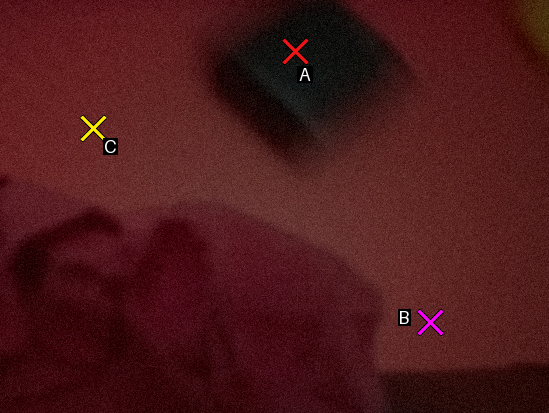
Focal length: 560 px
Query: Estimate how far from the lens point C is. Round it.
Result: ~7 inches.
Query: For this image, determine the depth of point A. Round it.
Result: ~7 inches.
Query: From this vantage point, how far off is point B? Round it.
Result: ~8 inches.
